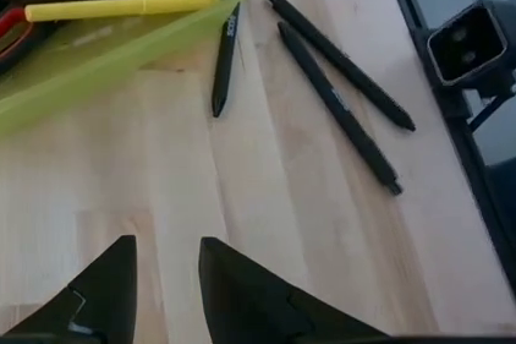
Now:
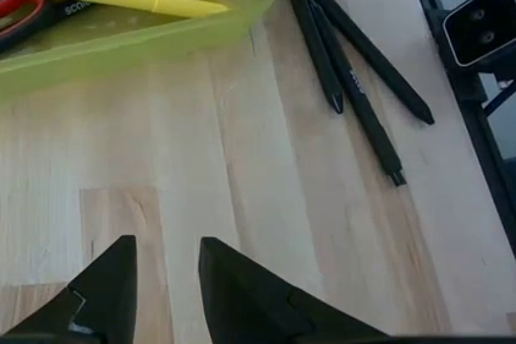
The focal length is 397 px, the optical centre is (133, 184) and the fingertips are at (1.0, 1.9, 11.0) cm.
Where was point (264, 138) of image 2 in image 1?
[254, 154]
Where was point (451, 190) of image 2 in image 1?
[439, 200]
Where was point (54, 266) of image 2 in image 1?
[52, 285]
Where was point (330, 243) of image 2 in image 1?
[322, 253]
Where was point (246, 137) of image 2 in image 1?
[237, 154]
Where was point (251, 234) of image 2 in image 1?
[244, 248]
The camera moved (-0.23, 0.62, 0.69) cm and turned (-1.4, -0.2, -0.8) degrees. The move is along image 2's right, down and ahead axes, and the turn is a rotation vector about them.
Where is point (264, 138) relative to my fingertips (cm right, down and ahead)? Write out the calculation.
In image 1: (254, 154)
Lens distortion: small
With the camera's turn undone = (254, 154) rotated by (1.4, 0.2, 0.8) degrees = (256, 146)
Parallax in x = 256 - 264 = -8 px, too small to triangulate
Estimated depth ≈ 24.8 cm
Right of the camera = (x - centre x) * depth / focal length = (264 - 133) * 24.8 / 397 = 8.2 cm
Down from the camera = (y - centre y) * depth / focal length = (138 - 184) * 24.8 / 397 = -2.9 cm
Offset = (right, down, depth) - fingertips = (8.2, -2.9, 24.8) - (1.0, 1.9, 11.0) = (7.2, -4.8, 13.8) cm
Between the fingers? no
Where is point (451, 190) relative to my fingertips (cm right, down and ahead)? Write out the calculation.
In image 1: (439, 200)
Lens distortion: small, but the point shifts too little to triangulate reliably
Estimated depth ≈ 26.1 cm
Right of the camera ≈ 21.3 cm
Down from the camera ≈ 0.4 cm
Offset = (right, down, depth) - fingertips = (21.3, 0.4, 26.1) - (1.0, 1.9, 11.0) = (20.3, -1.5, 15.1) cm
Between the fingers? no
